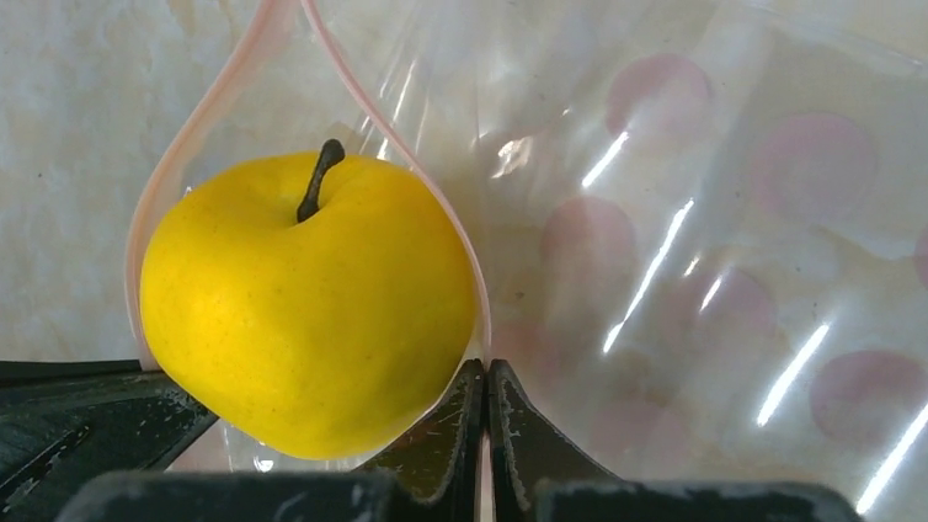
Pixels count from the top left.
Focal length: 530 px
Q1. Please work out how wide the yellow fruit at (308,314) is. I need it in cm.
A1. 7.2

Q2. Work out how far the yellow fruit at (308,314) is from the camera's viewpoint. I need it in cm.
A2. 10.4

